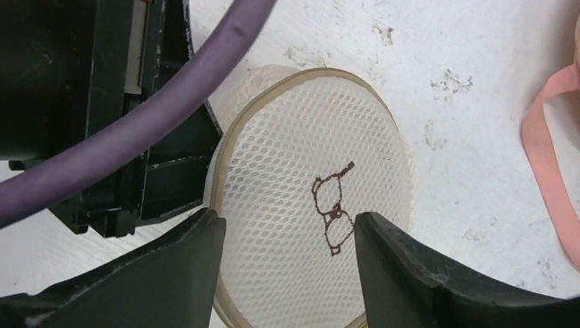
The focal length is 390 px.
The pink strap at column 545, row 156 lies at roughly thirty-two centimetres from the camera.
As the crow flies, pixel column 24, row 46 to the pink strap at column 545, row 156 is thirty-six centimetres.
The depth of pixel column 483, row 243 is thirty-two centimetres.
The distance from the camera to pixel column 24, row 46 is ten centimetres.
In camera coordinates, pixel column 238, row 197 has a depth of eighteen centimetres.
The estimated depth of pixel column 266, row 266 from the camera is nineteen centimetres.
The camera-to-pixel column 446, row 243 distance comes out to thirty-one centimetres.
